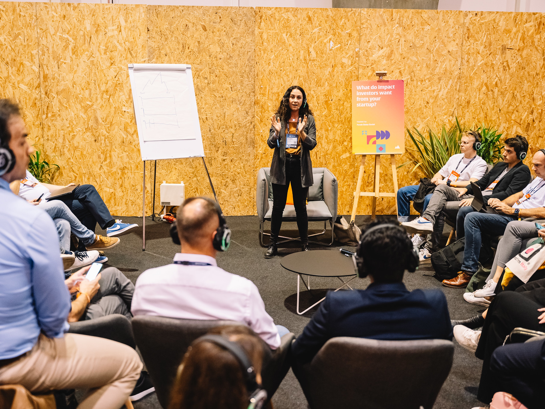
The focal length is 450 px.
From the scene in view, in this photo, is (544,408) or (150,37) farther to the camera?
(150,37)

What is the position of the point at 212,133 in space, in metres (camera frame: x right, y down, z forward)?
(-0.78, -0.93, 5.93)

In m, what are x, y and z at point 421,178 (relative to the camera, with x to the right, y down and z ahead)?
(1.97, -0.35, 6.03)

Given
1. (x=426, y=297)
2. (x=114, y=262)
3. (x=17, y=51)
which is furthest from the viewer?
(x=17, y=51)

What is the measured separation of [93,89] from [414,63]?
4123 mm

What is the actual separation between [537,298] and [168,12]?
5.08 m

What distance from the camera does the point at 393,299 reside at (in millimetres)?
1480

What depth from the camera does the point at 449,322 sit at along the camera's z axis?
1.56m

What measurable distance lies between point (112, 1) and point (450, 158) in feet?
16.6

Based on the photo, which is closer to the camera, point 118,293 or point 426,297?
point 426,297

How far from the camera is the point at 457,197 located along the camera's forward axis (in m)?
4.57

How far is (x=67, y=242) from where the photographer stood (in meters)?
3.65

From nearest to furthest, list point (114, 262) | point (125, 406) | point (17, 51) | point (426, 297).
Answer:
point (426, 297)
point (125, 406)
point (114, 262)
point (17, 51)

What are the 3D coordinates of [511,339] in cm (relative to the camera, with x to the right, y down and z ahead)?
(102, 58, 195)

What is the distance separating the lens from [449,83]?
19.6 ft

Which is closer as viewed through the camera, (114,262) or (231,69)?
(114,262)

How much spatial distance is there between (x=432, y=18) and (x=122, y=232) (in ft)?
15.1

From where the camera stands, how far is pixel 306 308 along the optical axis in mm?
3291

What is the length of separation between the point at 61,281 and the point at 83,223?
2.94m

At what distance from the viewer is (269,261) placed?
432cm

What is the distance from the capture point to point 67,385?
1495 mm

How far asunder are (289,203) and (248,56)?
2.11 metres

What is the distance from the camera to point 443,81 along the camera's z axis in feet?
19.6
